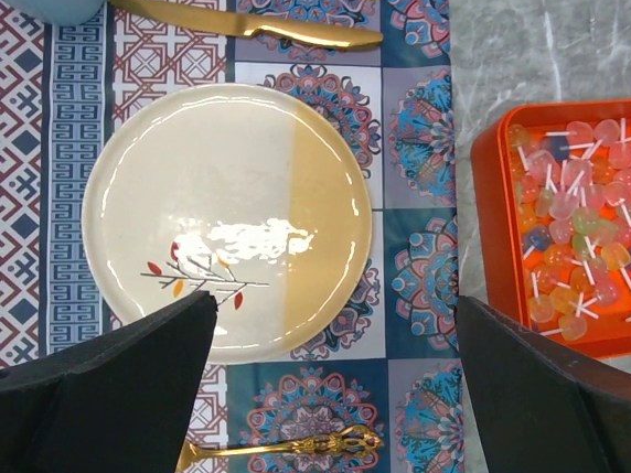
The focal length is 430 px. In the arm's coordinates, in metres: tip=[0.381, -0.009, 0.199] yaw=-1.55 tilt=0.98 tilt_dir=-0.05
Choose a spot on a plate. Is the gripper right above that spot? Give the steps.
Plate: at (226, 191)
Going straight down, the gripper lands at: (318, 298)
Error right in the picture ≈ -0.070 m
Error up in the picture ≈ 0.078 m
Picture right, in the arm's axes = (cos(yaw), sin(yaw)) = (cos(-1.55), sin(-1.55)) = (0.021, -1.000)
Picture up, in the arm's axes = (-sin(yaw), cos(yaw)) = (1.000, 0.021)
Move = error right * picture right + error up * picture up = -0.070 * (0.021, -1.000) + 0.078 * (1.000, 0.021) = (0.077, 0.072) m
New position = tip + move = (0.381, -0.009) + (0.077, 0.072) = (0.458, 0.063) m
Distance to move = sqrt(0.077^2 + 0.072^2) = 0.105 m
Lined up (within 0.02 m)? 0.105 >= 0.02, so no
